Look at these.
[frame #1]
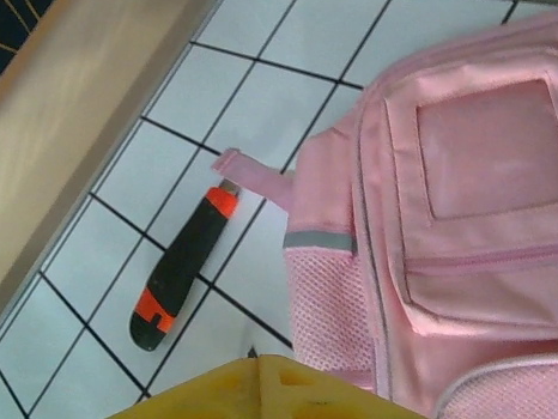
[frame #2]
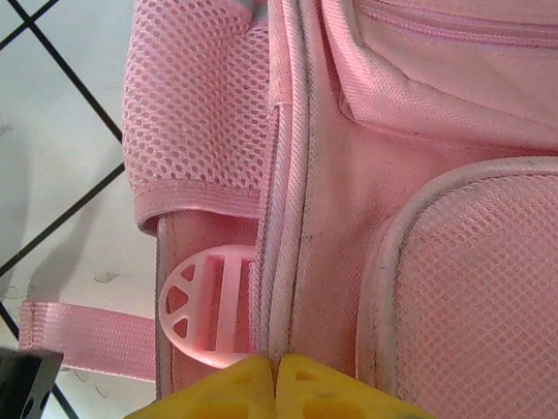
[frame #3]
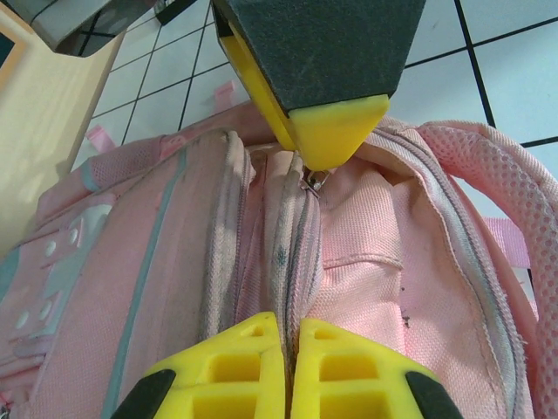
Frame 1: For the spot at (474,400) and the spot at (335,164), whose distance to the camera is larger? spot at (335,164)
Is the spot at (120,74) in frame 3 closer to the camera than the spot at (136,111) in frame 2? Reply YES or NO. NO
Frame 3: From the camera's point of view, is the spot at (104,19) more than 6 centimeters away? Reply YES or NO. YES
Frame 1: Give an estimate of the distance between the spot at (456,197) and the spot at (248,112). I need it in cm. 22.7
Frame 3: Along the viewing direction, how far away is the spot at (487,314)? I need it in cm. 9.9
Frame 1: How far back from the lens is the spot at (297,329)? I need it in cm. 28.2
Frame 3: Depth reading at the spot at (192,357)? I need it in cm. 7.0
